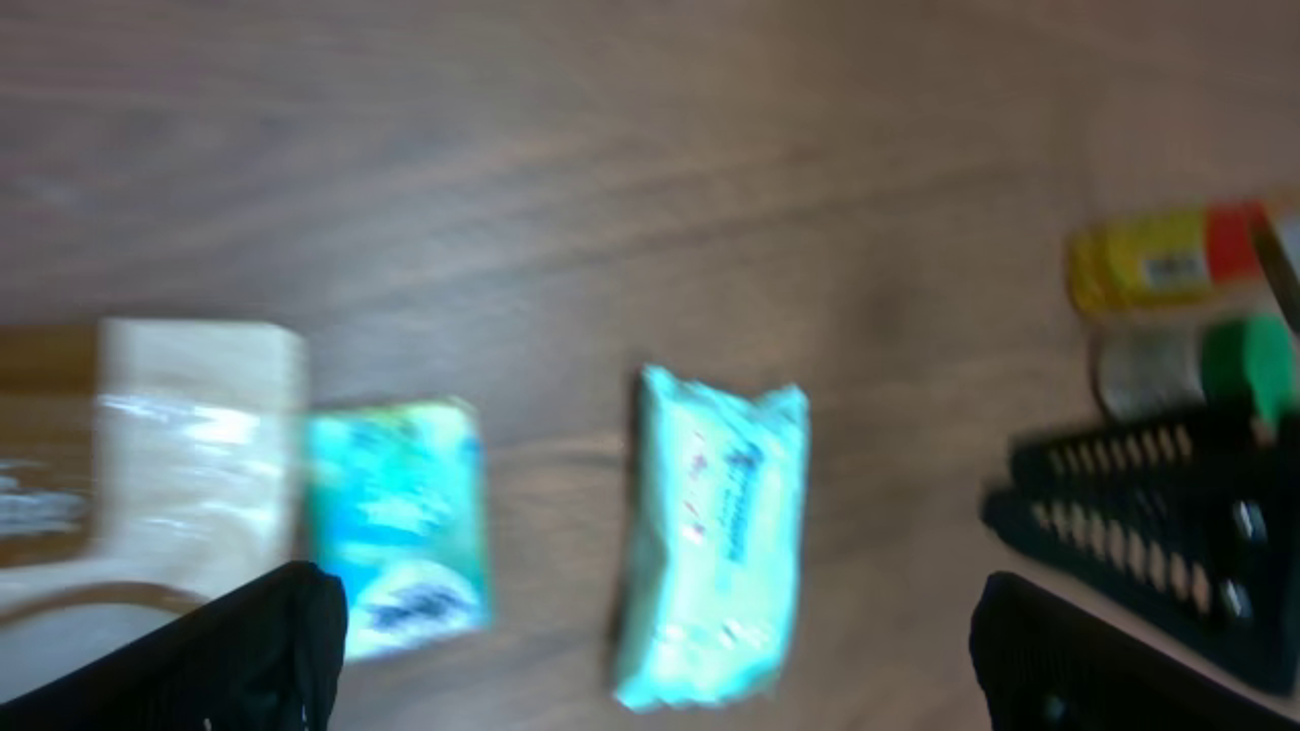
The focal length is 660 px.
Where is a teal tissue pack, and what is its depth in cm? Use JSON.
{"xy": [724, 443], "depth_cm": 26.3}
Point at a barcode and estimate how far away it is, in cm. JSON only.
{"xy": [1175, 271], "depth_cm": 39.7}
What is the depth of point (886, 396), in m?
0.343
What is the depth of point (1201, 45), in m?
0.550
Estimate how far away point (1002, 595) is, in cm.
8.9
